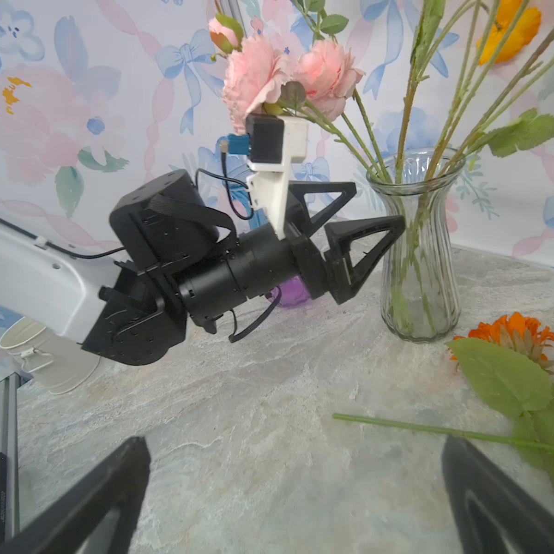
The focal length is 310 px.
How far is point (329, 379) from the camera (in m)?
0.420
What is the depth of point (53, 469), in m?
0.427
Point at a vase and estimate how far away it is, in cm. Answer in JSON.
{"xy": [419, 295], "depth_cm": 39.4}
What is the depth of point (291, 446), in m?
0.364
